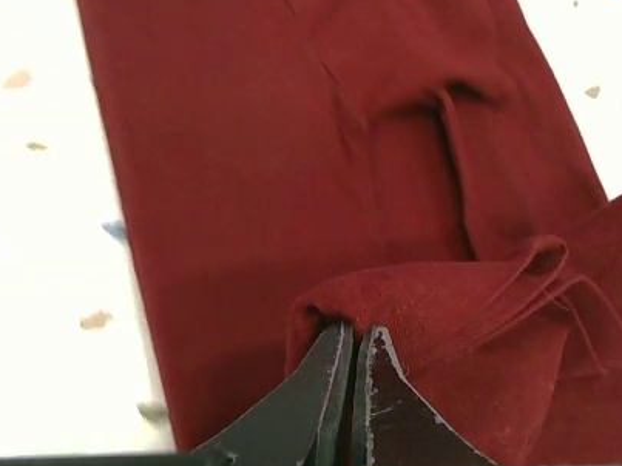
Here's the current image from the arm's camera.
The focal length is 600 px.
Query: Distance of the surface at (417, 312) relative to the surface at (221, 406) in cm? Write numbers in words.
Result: Eight centimetres.
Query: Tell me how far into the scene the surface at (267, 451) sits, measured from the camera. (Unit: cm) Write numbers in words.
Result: Eight centimetres.
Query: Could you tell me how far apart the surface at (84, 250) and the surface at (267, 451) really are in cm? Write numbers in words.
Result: Fifteen centimetres.
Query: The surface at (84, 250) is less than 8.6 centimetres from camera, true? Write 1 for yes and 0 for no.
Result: 0
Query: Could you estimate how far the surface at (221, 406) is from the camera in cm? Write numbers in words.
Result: Twenty centimetres.
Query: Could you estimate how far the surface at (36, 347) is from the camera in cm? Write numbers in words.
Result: Nineteen centimetres.
